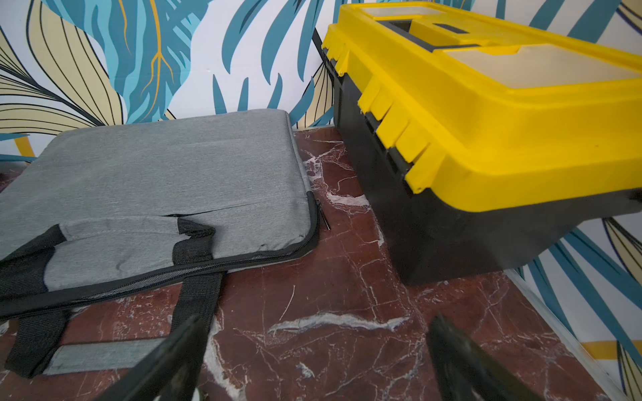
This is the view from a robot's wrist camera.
which way to nudge the arm for the grey laptop bag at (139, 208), left or right
A. left
B. right
A. left
